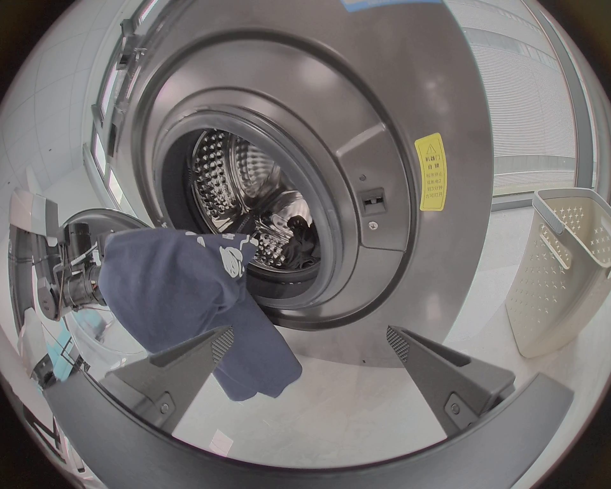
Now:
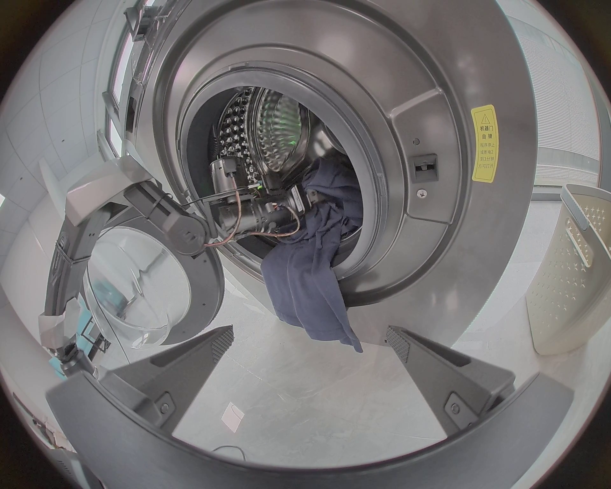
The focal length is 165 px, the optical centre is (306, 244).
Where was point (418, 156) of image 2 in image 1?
[366, 191]
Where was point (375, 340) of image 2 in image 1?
[354, 360]
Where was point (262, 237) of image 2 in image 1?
hidden
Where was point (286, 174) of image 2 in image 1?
[261, 200]
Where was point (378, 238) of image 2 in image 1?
[337, 267]
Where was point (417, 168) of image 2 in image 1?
[366, 202]
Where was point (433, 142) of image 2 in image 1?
[379, 177]
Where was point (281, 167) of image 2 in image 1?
[257, 193]
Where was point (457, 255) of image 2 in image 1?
[416, 280]
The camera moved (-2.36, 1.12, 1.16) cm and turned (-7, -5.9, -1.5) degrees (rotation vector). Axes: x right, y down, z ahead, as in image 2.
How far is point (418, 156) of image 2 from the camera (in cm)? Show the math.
In image 1: (366, 191)
Lens distortion: too large to triangulate
Depth ~ 10.0 cm
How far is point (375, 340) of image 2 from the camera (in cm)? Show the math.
In image 1: (354, 360)
Lens distortion: too large to triangulate
Depth ~ 38.9 cm
